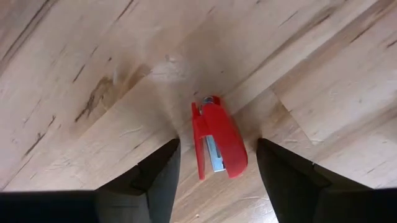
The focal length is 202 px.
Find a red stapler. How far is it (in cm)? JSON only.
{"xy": [220, 157], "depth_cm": 10.2}
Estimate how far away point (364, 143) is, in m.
0.114
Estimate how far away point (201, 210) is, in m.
0.124
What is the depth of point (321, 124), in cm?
11.0
